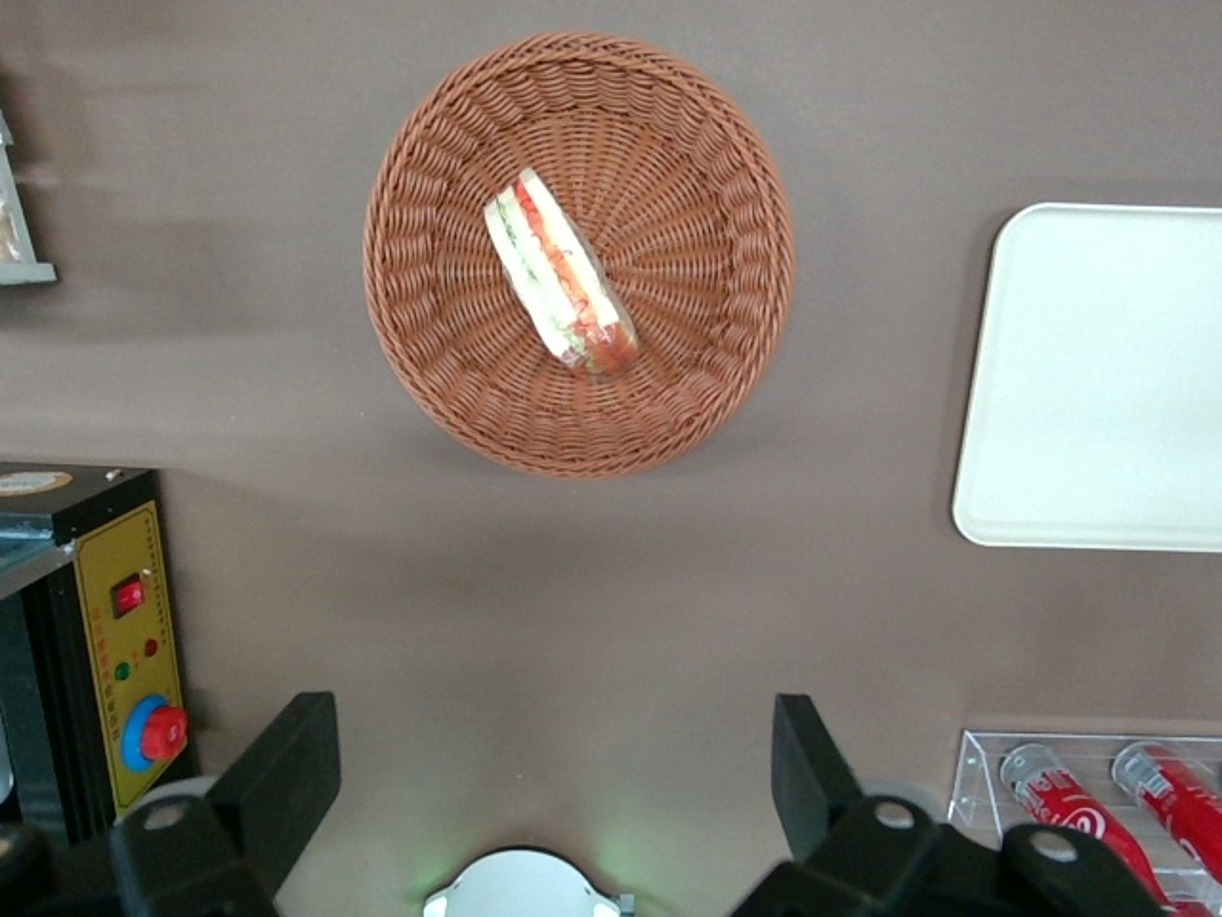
Looking at the picture, what's the actual width of the sandwich?
1: 5 cm
2: 3 cm
=> 1
Depth of the basket from the viewer?
1: 251 cm
2: 92 cm
3: 152 cm
4: 56 cm
=> 4
